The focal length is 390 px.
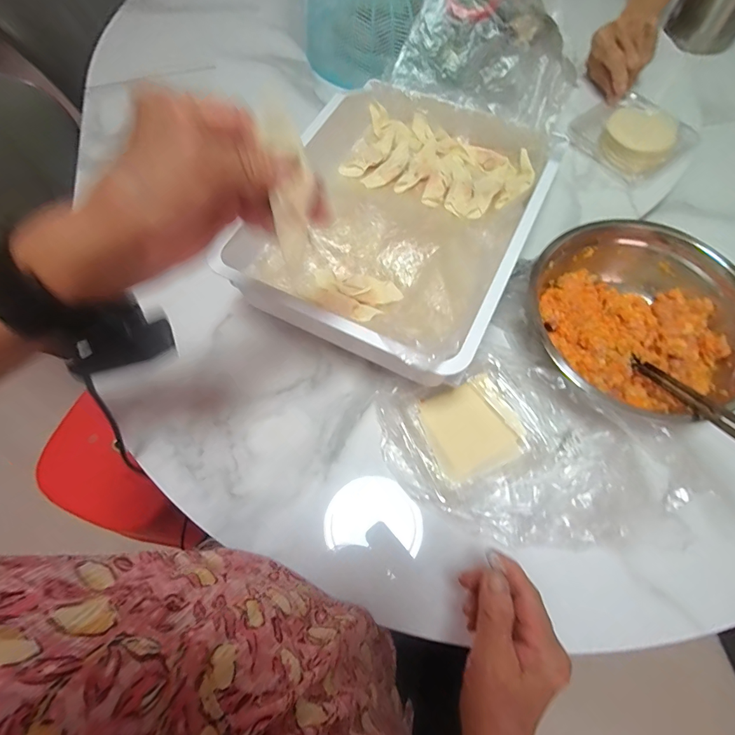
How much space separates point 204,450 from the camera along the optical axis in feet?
1.401

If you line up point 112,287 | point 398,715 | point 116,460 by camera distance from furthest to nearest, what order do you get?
point 116,460 > point 398,715 > point 112,287

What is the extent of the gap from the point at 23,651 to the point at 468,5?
27.39 inches

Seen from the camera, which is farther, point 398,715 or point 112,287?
point 398,715

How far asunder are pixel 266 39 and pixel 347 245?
625 mm

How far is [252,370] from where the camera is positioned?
0.457 metres

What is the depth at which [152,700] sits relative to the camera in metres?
0.172

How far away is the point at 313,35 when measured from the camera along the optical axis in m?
0.602

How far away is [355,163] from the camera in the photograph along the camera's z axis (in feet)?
1.672

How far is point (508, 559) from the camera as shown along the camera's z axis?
304mm

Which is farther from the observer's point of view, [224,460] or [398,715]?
[224,460]

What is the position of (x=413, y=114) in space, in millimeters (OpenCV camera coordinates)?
(62, -339, 520)

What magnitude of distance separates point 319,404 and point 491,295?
21.7 centimetres

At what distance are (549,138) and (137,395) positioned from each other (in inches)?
22.76

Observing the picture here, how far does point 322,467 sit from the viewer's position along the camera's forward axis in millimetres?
412

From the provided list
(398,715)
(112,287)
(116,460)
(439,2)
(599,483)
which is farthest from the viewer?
(116,460)

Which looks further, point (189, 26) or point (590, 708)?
point (590, 708)

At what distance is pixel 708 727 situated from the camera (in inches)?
42.50

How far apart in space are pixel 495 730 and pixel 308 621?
14.0cm

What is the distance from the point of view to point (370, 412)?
17.05 inches

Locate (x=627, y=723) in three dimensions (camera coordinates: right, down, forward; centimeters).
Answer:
(88.1, 120.9, 131.7)

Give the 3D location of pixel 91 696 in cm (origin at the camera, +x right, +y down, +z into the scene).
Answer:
(-11.1, 13.2, 15.6)

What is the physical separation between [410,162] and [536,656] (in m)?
0.521
